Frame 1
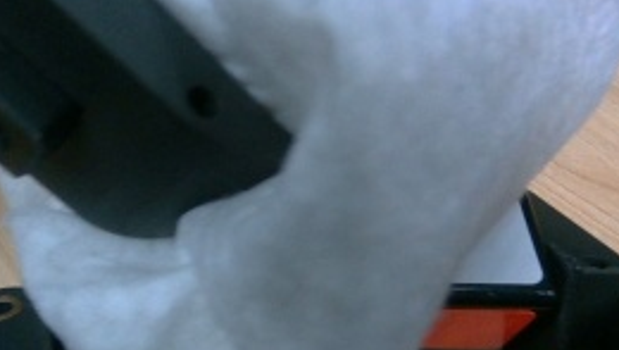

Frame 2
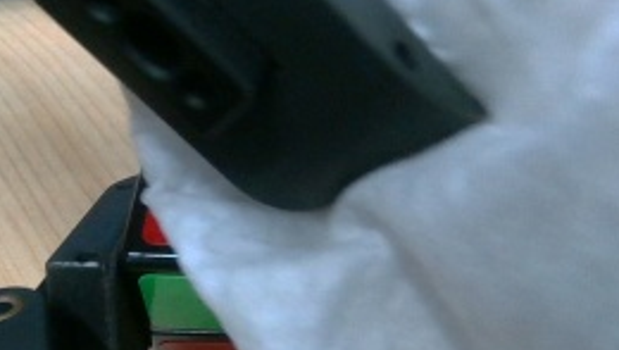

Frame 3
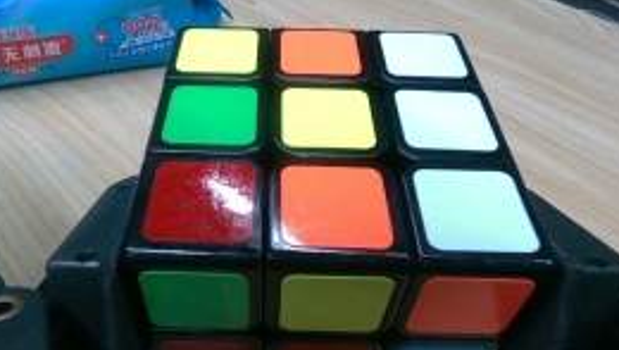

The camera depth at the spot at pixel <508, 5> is 40 centimetres.
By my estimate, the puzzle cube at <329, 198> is 8 centimetres from the camera.
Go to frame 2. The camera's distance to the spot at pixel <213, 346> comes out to 9 centimetres.
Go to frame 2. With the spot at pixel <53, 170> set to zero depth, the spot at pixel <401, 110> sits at -13 centimetres.
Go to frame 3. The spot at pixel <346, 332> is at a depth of 8 centimetres.
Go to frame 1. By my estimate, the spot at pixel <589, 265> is 8 centimetres from the camera.
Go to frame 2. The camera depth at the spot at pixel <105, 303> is 8 centimetres.
